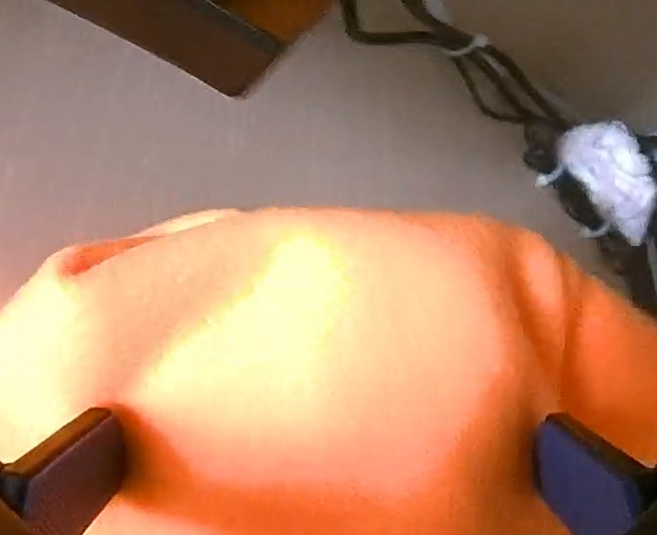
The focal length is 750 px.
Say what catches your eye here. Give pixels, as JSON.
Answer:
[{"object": "orange cloth", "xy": [327, 363]}]

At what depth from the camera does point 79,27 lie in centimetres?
23.3

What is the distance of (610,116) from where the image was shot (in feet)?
1.52

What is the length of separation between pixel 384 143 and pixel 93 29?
139 millimetres

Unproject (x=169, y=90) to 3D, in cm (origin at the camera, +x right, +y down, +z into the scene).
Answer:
(-5.6, -6.1, 25.1)

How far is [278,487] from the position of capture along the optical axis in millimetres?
128

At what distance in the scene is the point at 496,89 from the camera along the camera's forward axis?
1.331 feet

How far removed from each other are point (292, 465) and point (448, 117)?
273 mm

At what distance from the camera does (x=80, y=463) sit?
112 mm

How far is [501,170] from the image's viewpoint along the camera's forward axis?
38.8cm

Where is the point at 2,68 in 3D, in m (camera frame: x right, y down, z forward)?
(-0.101, -0.060, 0.209)

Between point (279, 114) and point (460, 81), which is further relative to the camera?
point (460, 81)

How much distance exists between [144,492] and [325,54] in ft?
0.77

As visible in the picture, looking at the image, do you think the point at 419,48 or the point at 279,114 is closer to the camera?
the point at 279,114

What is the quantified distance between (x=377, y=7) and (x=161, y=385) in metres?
0.27

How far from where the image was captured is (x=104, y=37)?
23.9 centimetres

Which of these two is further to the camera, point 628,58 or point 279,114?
point 628,58

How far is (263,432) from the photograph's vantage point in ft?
0.42
